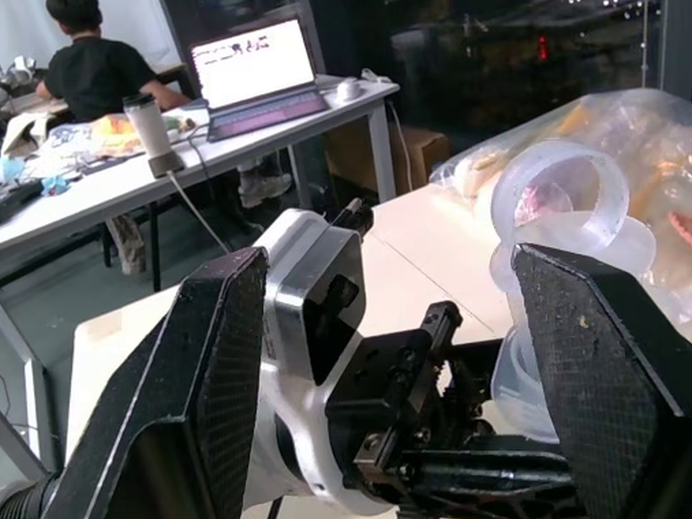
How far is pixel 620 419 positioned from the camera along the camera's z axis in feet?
0.23

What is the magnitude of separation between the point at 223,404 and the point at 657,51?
1243 millimetres

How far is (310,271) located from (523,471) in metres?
0.08

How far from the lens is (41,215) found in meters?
1.20

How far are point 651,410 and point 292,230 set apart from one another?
0.432ft

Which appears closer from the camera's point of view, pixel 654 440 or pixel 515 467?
pixel 654 440

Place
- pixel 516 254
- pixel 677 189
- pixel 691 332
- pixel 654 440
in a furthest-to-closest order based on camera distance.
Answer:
pixel 677 189 > pixel 691 332 > pixel 516 254 > pixel 654 440

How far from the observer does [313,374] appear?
0.16 metres

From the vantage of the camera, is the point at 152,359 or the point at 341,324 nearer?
the point at 152,359

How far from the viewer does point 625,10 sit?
1095mm

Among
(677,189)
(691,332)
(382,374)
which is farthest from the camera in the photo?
(677,189)

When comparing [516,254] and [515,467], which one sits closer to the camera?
[516,254]

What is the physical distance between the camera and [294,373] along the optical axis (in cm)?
16.5

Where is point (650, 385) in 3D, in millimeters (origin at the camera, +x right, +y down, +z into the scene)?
(35, 15, 63)

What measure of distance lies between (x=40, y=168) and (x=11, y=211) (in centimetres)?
26.3

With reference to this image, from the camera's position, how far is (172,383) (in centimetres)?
6.4

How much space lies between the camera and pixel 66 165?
1457mm

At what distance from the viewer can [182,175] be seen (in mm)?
1264

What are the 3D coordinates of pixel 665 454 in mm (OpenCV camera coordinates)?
(37, 22, 63)

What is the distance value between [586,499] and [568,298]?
2.9 cm

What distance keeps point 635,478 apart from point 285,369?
0.11m

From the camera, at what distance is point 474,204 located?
0.69 meters

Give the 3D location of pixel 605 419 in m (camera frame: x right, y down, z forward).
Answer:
(0.034, 0.021, 0.072)
